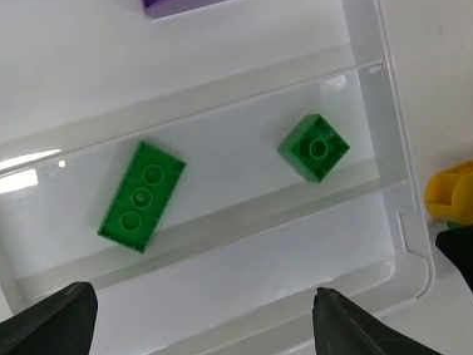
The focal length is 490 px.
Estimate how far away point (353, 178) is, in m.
0.352
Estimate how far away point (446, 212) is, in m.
0.359
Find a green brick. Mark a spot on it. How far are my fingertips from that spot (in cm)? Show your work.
Where the fingertips would meet: at (199, 295), depth ~ 14.9 cm
Green brick: at (153, 172), depth ~ 30.7 cm
Ahead = object depth - fingertip depth = 30.7 - 14.9 = 15.8 cm
Right of the fingertips ~ -3.5 cm
Down from the fingertips ~ -5.9 cm
Distance = sqrt(ahead**2 + right**2 + down**2) = sqrt(15.8**2 + (-3.5)**2 + (-5.9)**2) = 17.2 cm
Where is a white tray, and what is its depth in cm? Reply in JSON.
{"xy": [16, 73], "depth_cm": 28.4}
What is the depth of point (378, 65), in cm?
31.4
